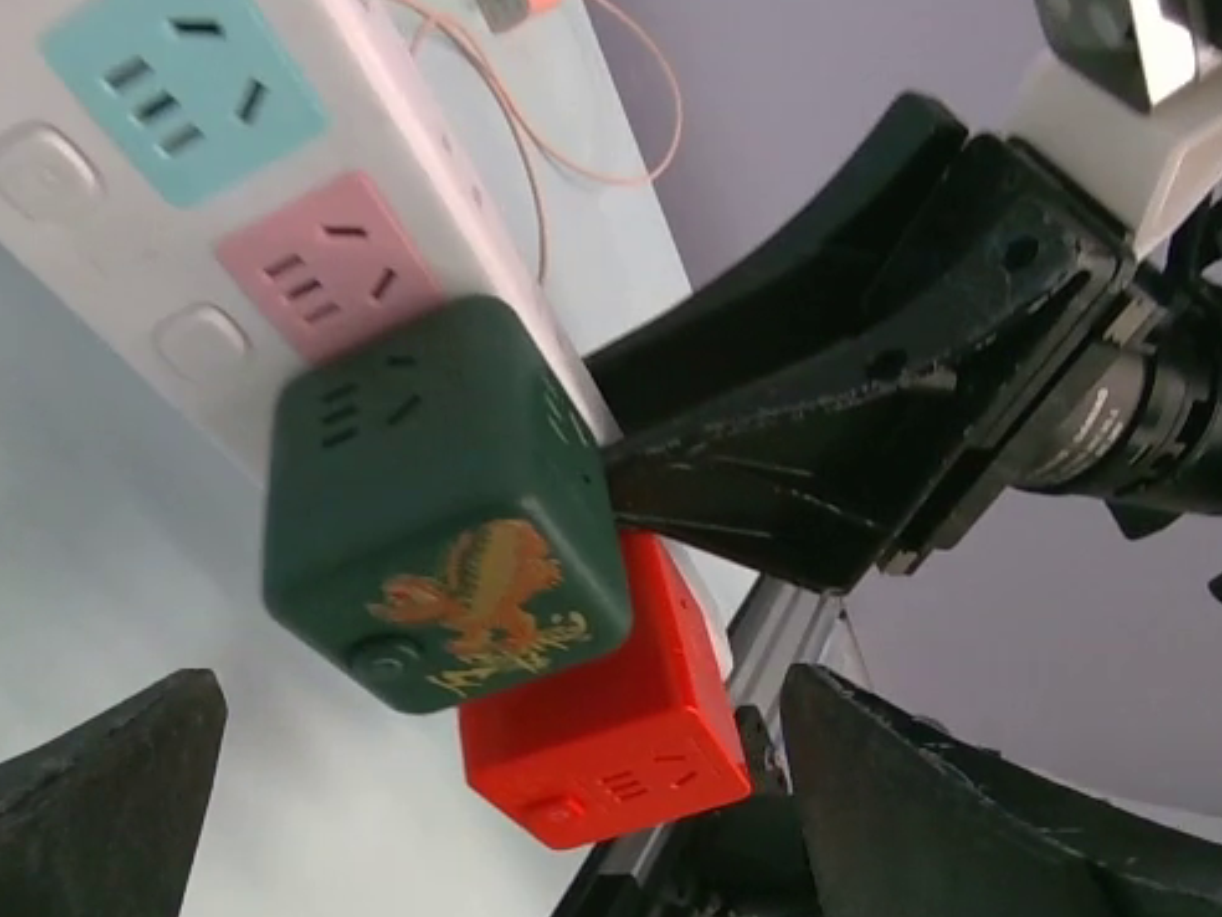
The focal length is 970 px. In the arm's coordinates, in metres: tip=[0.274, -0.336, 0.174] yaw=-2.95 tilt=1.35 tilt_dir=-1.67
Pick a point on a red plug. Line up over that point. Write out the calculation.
Red plug: pixel (619, 744)
Where the gripper would land: (2, 779)
Gap right in the image ≈ 0.073 m
Gap up in the image ≈ 0.003 m
Image right, in the arm's axes = (cos(yaw), sin(yaw)) = (cos(-2.95), sin(-2.95)) = (-0.982, -0.190)
Image up, in the arm's axes = (-sin(yaw), cos(yaw)) = (0.190, -0.982)
Move = gap right * image right + gap up * image up = 0.073 * (-0.982, -0.190) + 0.003 * (0.190, -0.982) = (-0.071, -0.017) m
New position = tip + move = (0.274, -0.336) + (-0.071, -0.017) = (0.203, -0.353) m
Length of the move = sqrt((-0.071)^2 + (-0.017)^2) = 0.073 m
Lined up already (within 0.02 m)? 0.073 >= 0.02, so no
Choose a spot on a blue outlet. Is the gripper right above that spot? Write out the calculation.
Blue outlet: pixel (172, 58)
Where the gripper would land: (2, 779)
Gap right in the image ≈ -0.057 m, ignoring height (the point only appears right of the landing spot because of the viewpoint)
Gap up in the image ≈ 0.091 m
Image right, in the arm's axes = (cos(yaw), sin(yaw)) = (cos(-2.95), sin(-2.95)) = (-0.982, -0.190)
Image up, in the arm's axes = (-sin(yaw), cos(yaw)) = (0.190, -0.982)
Move = gap right * image right + gap up * image up = -0.057 * (-0.982, -0.190) + 0.091 * (0.190, -0.982) = (0.073, -0.079) m
New position = tip + move = (0.274, -0.336) + (0.073, -0.079) = (0.347, -0.415) m
Length of the move = sqrt(0.073^2 + (-0.079)^2) = 0.108 m
Lined up (within 0.02 m)? 0.108 >= 0.02, so no
